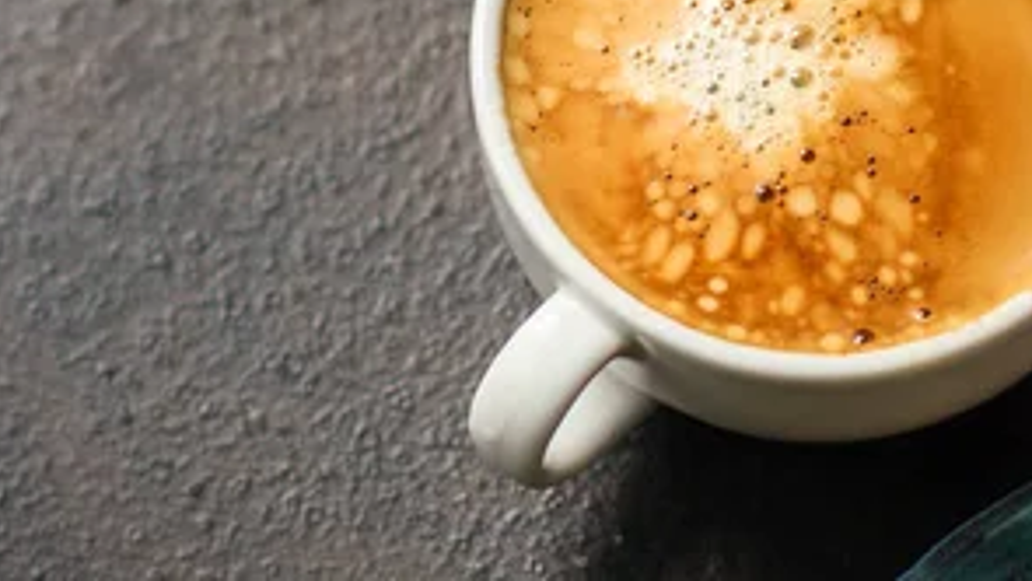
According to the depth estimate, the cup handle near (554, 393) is 45 cm from the camera.
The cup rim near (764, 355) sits 45 cm from the camera.
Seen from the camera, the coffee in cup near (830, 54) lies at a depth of 48 cm.
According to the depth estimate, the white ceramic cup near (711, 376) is 46 cm from the camera.
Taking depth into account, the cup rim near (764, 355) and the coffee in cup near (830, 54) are 5 cm apart.
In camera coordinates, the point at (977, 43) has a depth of 48 cm.
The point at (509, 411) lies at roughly 45 cm from the camera.
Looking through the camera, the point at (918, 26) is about 48 cm away.
